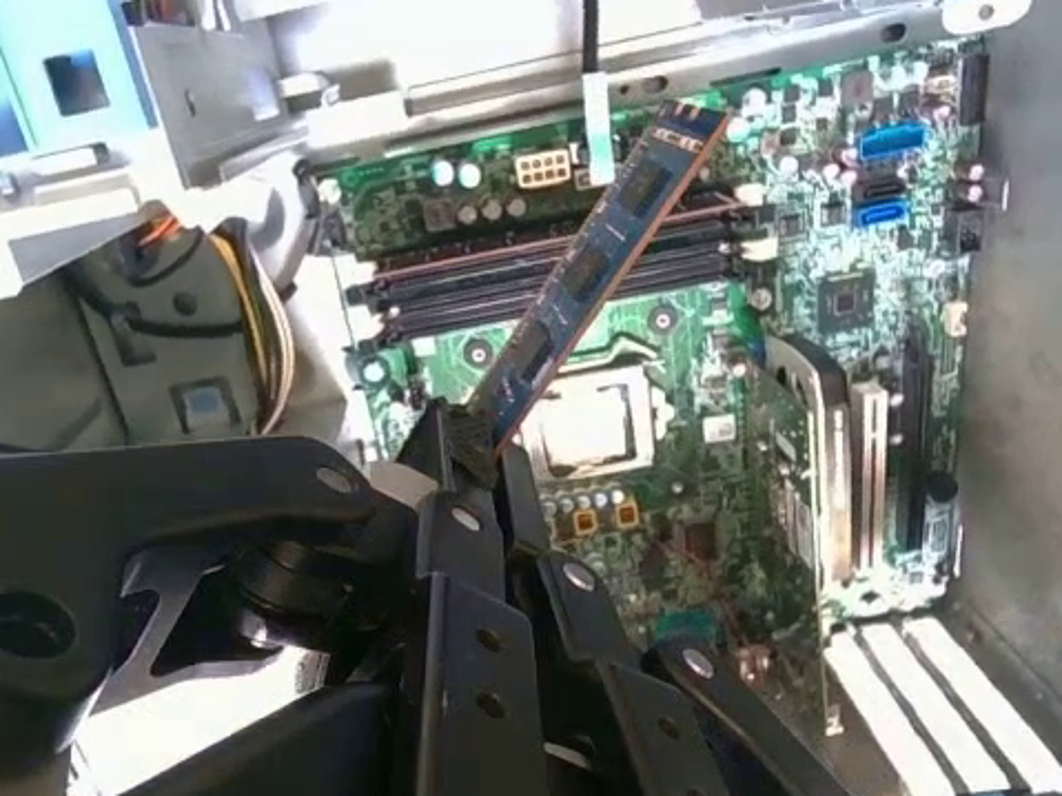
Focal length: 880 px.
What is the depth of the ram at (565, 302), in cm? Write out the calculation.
Actual size ≈ 6.2 cm
Endpoints: (486, 416), (702, 107)
Size in pixels = sqrt((702 - 486)^2 + (416 - 107)^2) = 377 px
Depth = focal length * actual size / size in pixels = 880 * 6.2 / 377 = 14.5 cm
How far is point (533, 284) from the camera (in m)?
0.338
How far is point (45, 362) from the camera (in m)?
0.318
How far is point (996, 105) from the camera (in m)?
0.307
